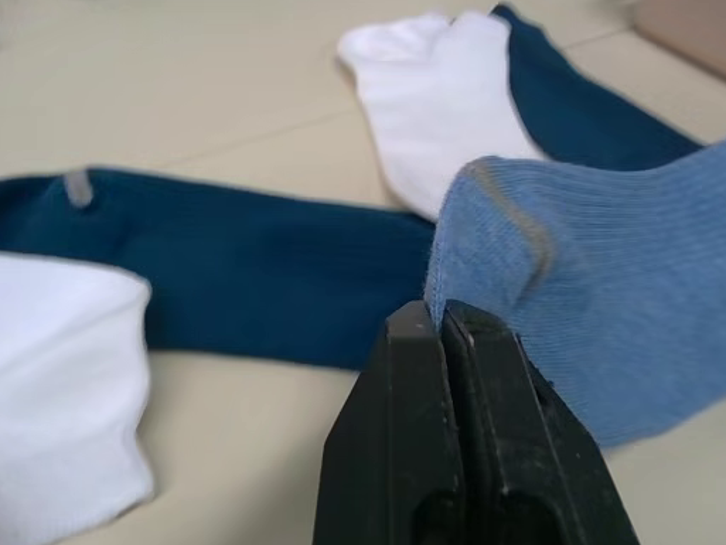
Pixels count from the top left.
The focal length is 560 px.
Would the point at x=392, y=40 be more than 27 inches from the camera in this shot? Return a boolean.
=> false
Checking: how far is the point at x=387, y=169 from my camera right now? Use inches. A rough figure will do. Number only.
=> 10
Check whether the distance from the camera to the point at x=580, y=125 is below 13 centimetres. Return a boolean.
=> false
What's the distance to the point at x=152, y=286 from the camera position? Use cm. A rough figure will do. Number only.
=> 18
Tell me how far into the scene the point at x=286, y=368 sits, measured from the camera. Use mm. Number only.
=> 174
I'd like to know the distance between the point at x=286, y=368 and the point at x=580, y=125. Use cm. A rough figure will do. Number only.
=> 20
